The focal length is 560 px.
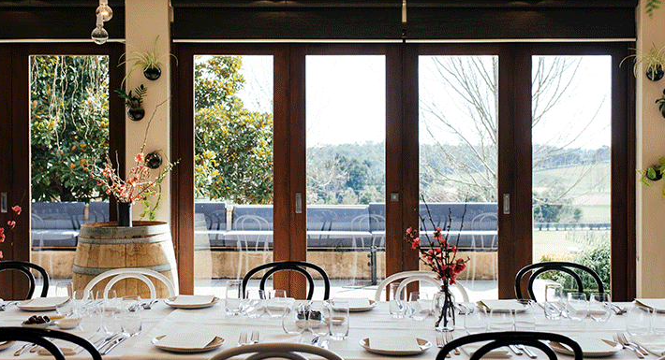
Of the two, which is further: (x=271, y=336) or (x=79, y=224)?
(x=79, y=224)

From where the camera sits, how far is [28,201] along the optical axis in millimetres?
4238

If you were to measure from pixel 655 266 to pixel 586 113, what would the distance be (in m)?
1.21

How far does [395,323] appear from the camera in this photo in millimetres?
2283

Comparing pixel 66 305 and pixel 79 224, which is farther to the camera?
pixel 79 224

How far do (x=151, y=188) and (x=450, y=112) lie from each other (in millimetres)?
2292

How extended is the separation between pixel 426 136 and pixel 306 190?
1.00m

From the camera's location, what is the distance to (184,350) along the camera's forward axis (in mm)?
1889

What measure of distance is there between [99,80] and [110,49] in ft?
0.83

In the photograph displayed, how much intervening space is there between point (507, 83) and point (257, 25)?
1912mm

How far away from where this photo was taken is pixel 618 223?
13.6 ft

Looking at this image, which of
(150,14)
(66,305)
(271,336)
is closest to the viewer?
(271,336)

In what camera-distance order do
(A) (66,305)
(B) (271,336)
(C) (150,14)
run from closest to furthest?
(B) (271,336) → (A) (66,305) → (C) (150,14)

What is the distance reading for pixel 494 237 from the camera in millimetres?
4208

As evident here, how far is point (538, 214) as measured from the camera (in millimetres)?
4202

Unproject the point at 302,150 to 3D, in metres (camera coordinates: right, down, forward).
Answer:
(-0.23, -0.23, 4.19)

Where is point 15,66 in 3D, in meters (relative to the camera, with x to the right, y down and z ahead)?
(-2.42, -0.86, 4.23)

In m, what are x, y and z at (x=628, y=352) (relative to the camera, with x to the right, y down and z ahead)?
(1.02, 0.59, 1.91)

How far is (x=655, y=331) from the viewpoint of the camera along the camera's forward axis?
2.10m

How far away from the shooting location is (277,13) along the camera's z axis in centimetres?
408

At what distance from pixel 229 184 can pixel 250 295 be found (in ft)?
6.37

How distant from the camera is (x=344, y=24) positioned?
408 cm

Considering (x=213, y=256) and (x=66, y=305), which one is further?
(x=213, y=256)
